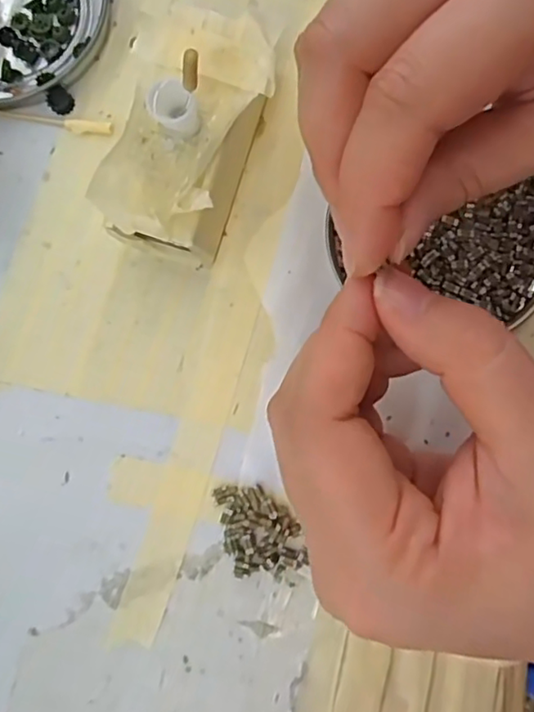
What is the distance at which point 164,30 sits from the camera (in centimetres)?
19.0

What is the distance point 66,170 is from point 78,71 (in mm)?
39

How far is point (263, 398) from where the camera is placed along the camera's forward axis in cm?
21.6

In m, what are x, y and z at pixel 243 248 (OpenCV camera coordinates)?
(-0.008, -0.040, 0.217)

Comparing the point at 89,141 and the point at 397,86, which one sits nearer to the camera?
the point at 397,86

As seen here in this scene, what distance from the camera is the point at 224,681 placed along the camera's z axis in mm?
218

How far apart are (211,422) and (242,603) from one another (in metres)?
0.058

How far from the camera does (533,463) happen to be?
137mm

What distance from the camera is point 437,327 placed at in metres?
0.139

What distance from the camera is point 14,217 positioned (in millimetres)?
229

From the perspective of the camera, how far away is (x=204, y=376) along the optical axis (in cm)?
22.0

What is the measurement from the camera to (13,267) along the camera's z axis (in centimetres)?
22.9

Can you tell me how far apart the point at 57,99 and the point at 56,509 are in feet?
0.478

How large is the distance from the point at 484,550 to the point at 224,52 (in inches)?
6.31

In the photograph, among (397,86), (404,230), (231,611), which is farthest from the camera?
(231,611)

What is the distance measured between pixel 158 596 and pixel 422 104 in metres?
0.179

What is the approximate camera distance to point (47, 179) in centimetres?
22.8

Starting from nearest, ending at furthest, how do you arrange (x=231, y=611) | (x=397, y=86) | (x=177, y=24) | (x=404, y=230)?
(x=397, y=86) → (x=404, y=230) → (x=177, y=24) → (x=231, y=611)

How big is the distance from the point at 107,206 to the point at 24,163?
0.233ft

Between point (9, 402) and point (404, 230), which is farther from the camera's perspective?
point (9, 402)

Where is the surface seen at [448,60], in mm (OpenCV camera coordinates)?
(35, -57, 106)

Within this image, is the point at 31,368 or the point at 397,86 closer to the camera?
the point at 397,86

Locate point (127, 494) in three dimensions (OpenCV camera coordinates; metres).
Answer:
(-0.045, 0.044, 0.222)
